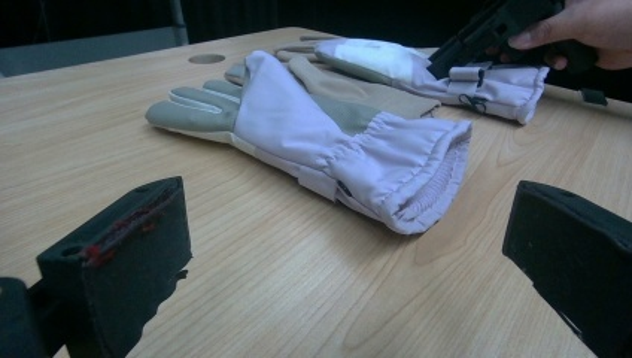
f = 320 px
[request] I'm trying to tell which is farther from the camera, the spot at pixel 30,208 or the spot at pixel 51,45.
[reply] The spot at pixel 51,45
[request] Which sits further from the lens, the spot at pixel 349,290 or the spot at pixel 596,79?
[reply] The spot at pixel 596,79
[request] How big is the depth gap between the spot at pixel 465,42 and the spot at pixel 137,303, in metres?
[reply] 0.249 m
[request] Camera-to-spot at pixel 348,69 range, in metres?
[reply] 0.360 m
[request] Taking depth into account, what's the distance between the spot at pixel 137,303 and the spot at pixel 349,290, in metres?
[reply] 0.103 m
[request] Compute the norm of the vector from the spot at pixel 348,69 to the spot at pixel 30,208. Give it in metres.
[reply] 0.300 m
